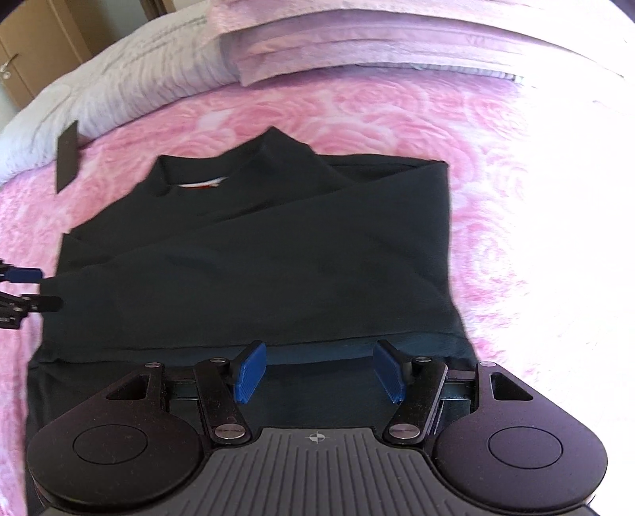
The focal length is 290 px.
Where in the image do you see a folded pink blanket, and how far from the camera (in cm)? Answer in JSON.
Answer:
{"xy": [357, 40], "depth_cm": 31.2}

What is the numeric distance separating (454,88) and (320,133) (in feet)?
0.767

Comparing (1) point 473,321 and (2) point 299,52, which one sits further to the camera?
(2) point 299,52

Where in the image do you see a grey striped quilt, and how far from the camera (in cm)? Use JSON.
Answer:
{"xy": [119, 87], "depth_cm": 39.5}

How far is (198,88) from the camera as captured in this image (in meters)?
0.417

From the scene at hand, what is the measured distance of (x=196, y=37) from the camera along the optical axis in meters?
0.372

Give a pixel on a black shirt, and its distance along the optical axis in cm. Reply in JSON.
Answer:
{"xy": [258, 254], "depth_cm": 25.5}

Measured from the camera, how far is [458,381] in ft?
0.263

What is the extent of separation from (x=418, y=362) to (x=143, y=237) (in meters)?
0.301

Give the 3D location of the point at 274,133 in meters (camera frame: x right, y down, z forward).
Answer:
(-0.040, -0.153, 0.296)

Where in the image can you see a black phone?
(66, 157)

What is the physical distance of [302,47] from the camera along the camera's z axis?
332 mm

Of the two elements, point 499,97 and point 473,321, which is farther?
point 499,97

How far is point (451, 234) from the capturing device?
0.803 feet

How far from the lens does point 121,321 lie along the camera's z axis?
0.238m

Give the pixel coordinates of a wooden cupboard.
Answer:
(40, 48)

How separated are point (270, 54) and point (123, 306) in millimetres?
383

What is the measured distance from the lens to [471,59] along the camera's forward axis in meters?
0.303

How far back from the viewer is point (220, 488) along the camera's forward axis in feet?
0.133

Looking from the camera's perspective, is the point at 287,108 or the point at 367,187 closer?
the point at 367,187

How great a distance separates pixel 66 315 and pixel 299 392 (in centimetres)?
27.7

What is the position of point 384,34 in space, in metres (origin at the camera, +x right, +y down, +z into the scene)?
(0.099, -0.326, 0.298)
